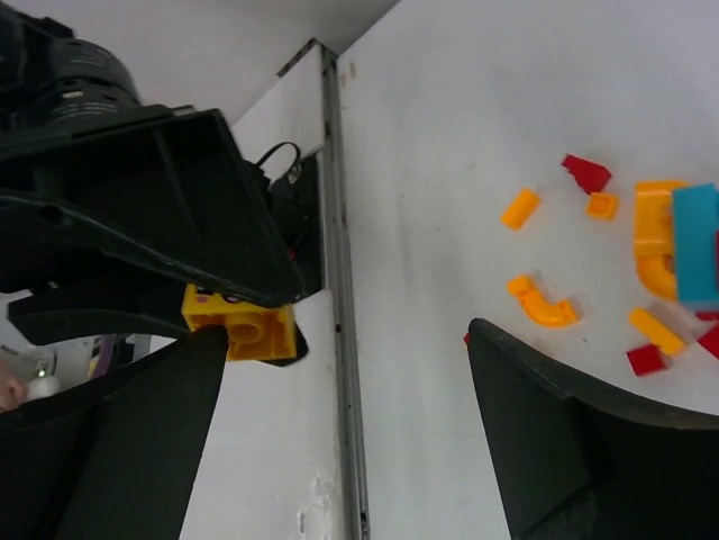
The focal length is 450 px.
(1) If the image were rotated by two quarter turns, would the small orange lego at column 602, row 205 sit on the left or right? Answer in JSON.
Solution: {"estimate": "left"}
(2) If someone accidentally deleted half the image and the small red block at column 645, row 359 survived, which half went, left or right? Answer in JSON.
Solution: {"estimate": "left"}
